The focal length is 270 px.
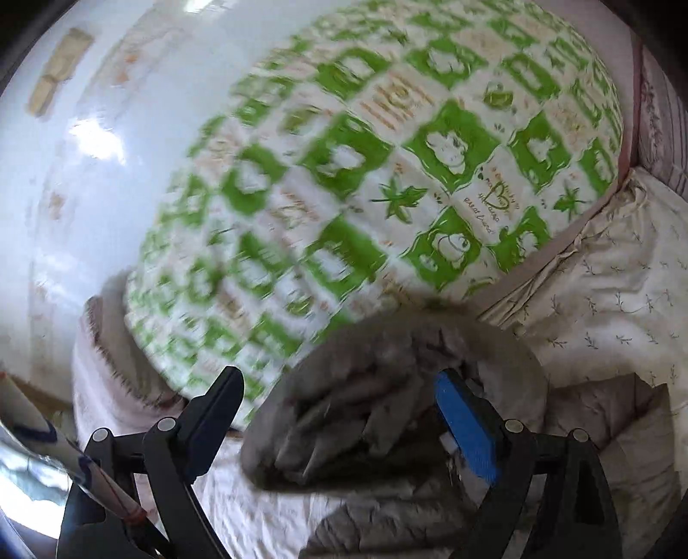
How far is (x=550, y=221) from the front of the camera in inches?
5.18

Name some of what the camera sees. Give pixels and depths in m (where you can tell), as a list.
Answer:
- white wall (108,129)
- hood (387,400)
- green checked pillow (387,172): 0.136 m

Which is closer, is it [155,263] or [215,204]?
[215,204]

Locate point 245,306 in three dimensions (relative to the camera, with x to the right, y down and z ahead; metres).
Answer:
(-0.075, 0.008, 0.200)

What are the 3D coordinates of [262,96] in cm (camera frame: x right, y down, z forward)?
(-5.6, -14.4, 14.4)

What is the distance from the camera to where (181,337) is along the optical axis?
0.234 metres

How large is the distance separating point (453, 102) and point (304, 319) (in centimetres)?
17.8

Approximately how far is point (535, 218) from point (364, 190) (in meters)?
0.114

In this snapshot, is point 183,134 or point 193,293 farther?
point 183,134

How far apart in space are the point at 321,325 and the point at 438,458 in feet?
0.647

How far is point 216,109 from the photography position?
0.971 feet

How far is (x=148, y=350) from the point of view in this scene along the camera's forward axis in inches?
11.30

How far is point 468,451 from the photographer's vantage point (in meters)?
0.073

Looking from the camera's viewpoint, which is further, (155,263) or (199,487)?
(199,487)

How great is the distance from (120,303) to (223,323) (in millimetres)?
402

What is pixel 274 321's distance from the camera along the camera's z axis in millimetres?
201

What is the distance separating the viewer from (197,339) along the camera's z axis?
230 millimetres

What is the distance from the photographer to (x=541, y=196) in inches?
4.91
